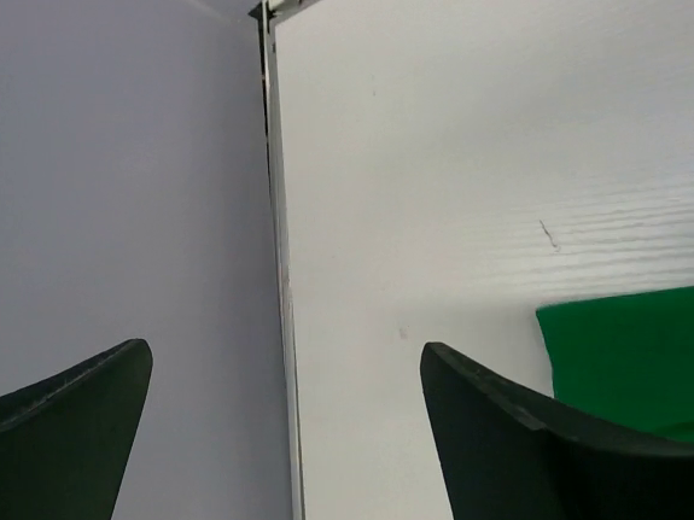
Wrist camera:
Could you estimate how far the green cloth located at x=619, y=350 is from the fingertips of the gripper?
18.5 cm
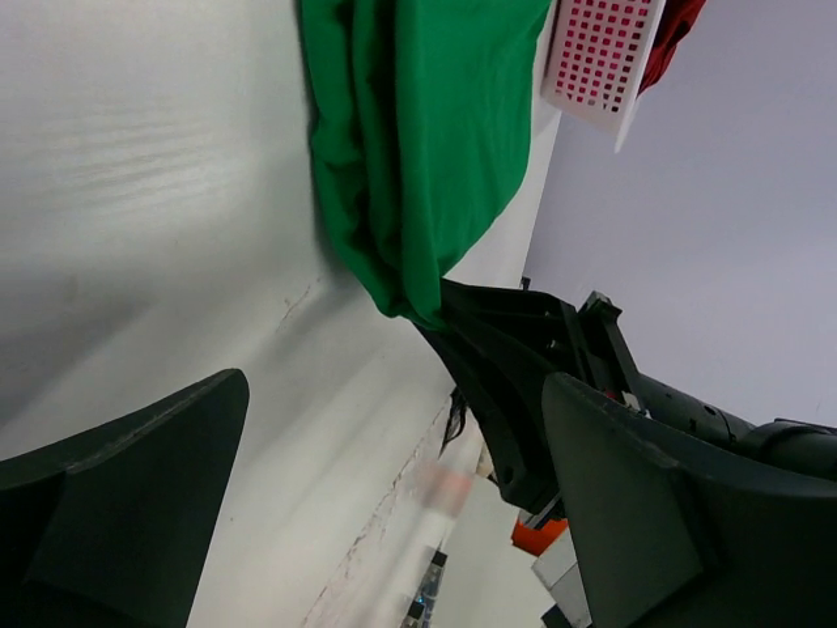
Could you estimate how far the green cloth located at x=451, y=173 is from the fingertips of the gripper?
18.3 cm
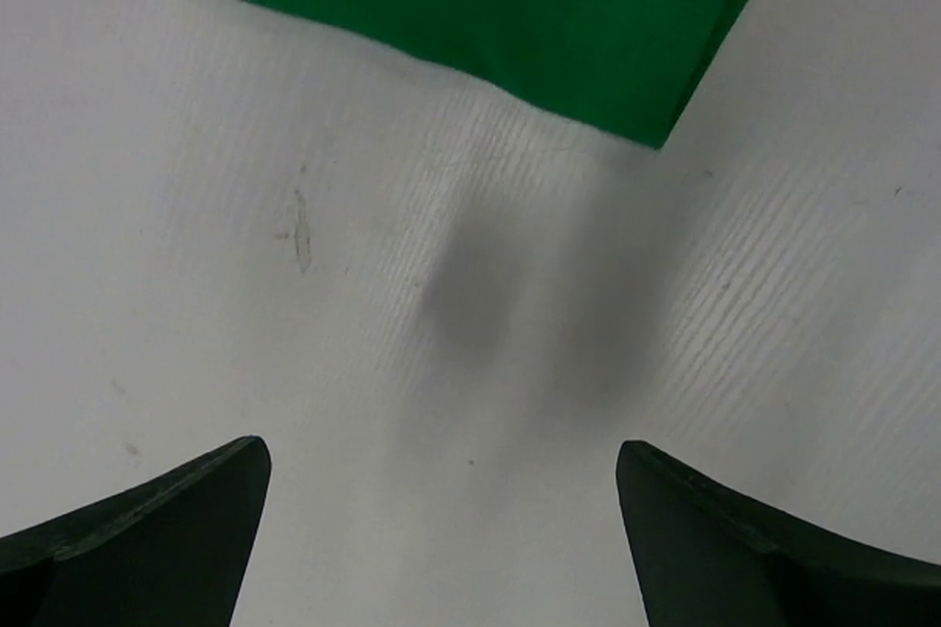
Could you estimate how far the green cloth located at x=616, y=65 is from the fingertips of the gripper?
12.5 cm
